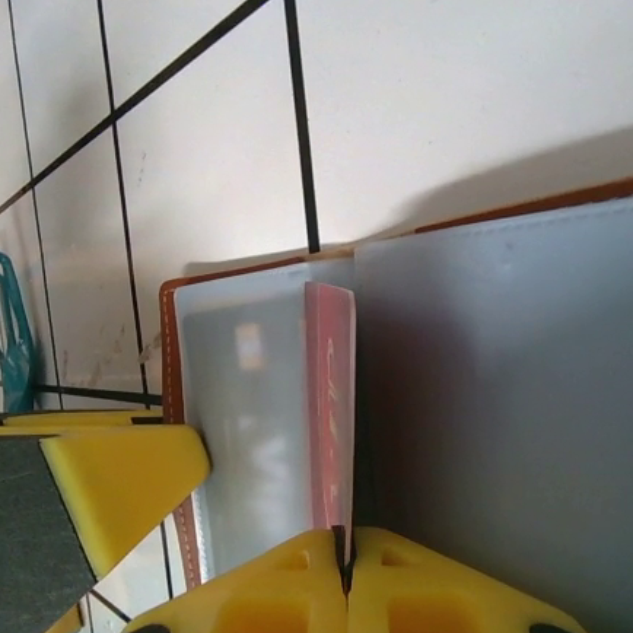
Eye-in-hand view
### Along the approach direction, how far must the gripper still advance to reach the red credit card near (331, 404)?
Around 16 millimeters to go.

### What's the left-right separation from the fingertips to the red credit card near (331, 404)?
It's 3 millimeters to the left.

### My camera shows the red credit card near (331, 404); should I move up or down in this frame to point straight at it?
Camera frame says up.

